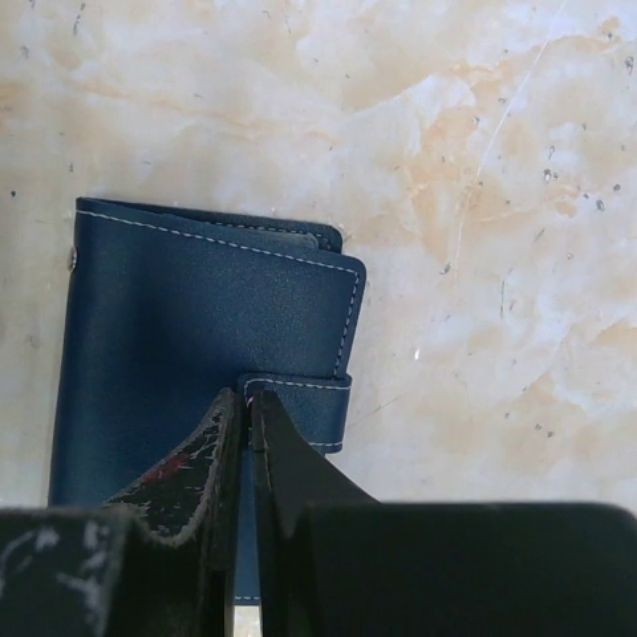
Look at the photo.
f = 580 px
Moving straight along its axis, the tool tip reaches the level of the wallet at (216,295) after 2.5 centimetres.
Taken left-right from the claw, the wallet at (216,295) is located 0.9 centimetres left.
